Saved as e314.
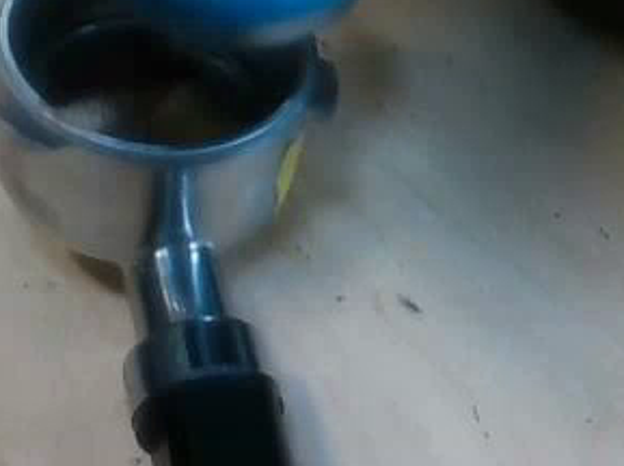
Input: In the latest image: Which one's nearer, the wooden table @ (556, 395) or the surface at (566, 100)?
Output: wooden table @ (556, 395)
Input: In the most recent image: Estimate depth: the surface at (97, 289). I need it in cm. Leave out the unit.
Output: 25.3
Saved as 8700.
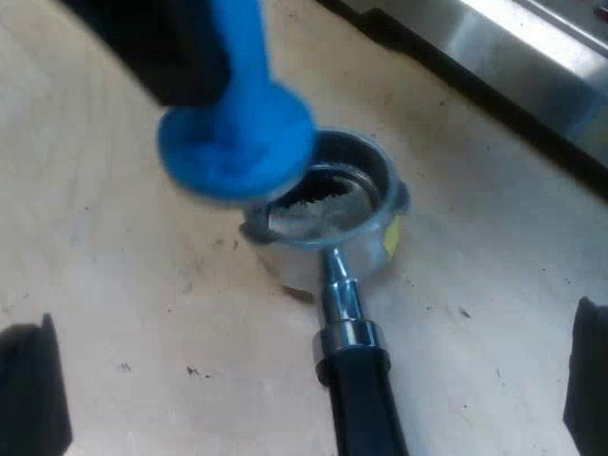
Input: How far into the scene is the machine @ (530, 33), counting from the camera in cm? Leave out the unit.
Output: 26.5
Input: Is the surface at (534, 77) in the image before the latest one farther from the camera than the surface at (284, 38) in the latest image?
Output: No.
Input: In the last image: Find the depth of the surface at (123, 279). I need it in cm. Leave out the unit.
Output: 28.2
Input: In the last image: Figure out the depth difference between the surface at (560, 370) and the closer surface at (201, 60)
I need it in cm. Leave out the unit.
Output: 6.7
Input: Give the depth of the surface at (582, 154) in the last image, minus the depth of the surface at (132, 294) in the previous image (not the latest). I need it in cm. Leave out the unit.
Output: 4.8
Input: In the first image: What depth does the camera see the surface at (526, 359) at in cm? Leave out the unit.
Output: 24.4
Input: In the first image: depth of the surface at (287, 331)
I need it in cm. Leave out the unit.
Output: 24.7
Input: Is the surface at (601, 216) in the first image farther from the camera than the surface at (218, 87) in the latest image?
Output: Yes.
